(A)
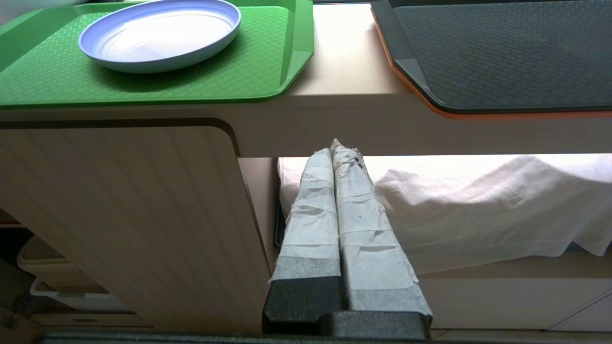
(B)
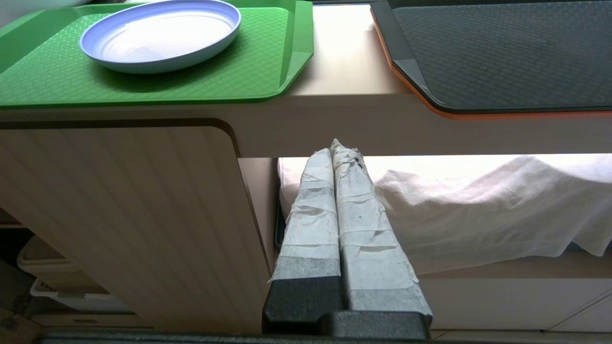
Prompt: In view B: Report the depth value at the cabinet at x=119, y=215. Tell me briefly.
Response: Somewhere near 19.5 in.

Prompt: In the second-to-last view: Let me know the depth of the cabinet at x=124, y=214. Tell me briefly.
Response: That's 19.3 in.

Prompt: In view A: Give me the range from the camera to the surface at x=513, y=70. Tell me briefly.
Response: Roughly 12.8 in from the viewpoint.

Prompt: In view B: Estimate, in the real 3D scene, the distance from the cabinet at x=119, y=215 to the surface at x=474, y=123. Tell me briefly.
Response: Best guess: 20.8 in.

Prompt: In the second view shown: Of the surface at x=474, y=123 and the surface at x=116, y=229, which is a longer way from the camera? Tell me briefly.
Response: The surface at x=116, y=229, I'd say.

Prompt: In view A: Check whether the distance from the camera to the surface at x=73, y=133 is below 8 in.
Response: no

